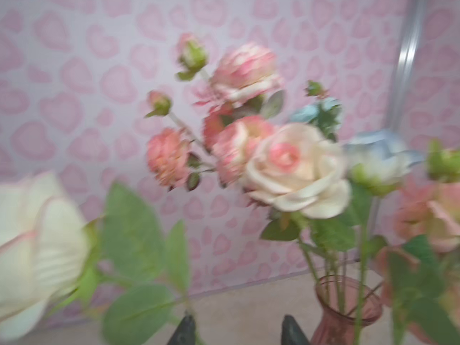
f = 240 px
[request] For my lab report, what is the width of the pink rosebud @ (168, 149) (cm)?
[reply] 5.3
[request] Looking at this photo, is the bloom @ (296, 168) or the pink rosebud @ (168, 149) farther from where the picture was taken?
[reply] pink rosebud
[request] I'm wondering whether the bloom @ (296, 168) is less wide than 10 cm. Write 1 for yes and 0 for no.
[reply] 1
